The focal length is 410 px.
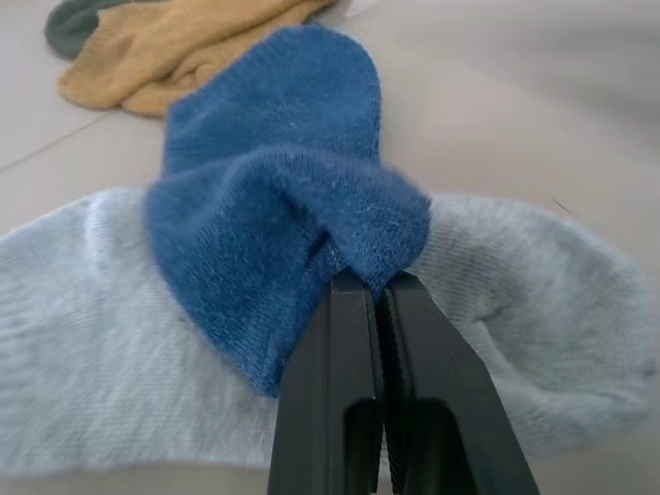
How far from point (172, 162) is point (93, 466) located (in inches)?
3.94

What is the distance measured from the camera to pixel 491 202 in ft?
0.38

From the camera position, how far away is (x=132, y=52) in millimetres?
215

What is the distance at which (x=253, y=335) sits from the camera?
0.09 metres

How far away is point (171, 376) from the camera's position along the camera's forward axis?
8.9 cm

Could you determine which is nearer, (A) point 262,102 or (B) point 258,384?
(B) point 258,384

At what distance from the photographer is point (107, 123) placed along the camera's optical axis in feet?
0.64

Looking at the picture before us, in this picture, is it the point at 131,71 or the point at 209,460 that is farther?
the point at 131,71

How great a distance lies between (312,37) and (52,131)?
0.13 metres

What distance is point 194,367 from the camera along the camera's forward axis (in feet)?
0.30

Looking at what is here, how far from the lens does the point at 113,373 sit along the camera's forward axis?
0.292ft

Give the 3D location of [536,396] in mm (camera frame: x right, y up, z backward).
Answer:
(44, -31, -85)

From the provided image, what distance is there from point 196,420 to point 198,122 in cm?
11.8

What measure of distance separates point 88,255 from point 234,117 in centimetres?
8.1

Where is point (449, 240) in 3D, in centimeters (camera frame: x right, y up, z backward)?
(3.1, 0.2, -10.7)

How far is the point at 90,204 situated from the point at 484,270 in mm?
119

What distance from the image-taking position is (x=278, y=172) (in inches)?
3.81

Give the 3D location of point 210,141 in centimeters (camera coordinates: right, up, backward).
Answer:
(-4.5, 4.1, -15.5)

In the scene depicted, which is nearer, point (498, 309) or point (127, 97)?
point (498, 309)

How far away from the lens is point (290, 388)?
6.0 cm

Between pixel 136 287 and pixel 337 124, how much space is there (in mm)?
93
